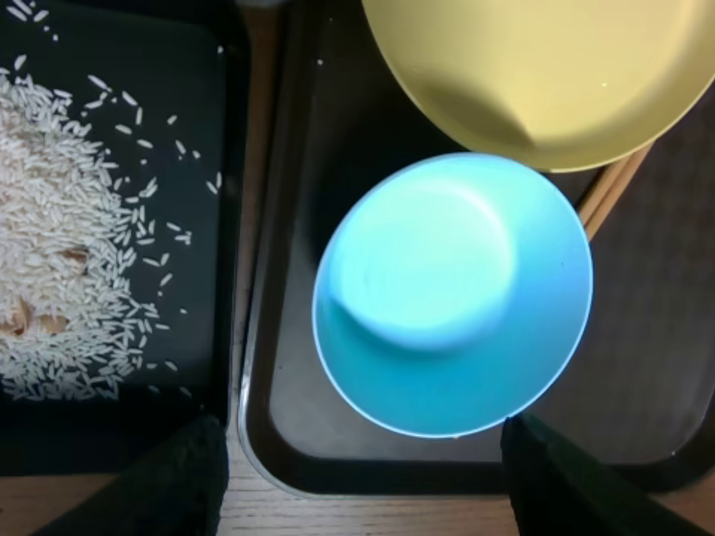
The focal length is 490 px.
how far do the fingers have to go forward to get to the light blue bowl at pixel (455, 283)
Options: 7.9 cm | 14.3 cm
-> 14.3 cm
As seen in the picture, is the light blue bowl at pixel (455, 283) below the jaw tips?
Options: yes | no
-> no
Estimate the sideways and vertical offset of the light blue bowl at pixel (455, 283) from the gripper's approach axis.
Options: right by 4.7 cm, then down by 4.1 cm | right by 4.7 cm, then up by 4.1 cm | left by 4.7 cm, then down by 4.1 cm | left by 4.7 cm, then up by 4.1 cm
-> right by 4.7 cm, then down by 4.1 cm
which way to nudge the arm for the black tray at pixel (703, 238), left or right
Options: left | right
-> right
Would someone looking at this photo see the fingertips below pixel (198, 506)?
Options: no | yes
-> no
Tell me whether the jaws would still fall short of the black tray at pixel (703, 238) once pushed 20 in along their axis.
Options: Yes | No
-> No
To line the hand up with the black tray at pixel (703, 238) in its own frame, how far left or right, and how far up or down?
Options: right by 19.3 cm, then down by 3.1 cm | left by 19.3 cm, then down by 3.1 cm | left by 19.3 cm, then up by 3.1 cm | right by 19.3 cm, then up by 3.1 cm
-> right by 19.3 cm, then down by 3.1 cm
